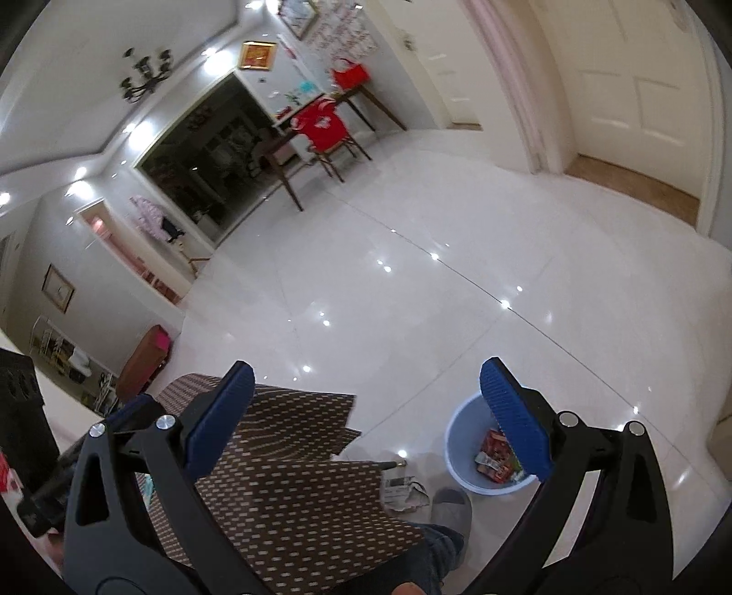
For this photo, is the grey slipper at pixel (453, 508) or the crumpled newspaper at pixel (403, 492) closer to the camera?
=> grey slipper
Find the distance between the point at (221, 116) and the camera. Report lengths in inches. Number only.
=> 140.4
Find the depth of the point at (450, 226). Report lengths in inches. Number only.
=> 53.5
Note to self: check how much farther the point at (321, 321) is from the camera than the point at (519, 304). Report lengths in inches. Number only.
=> 21.5
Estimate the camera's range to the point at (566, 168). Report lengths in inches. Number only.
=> 44.6
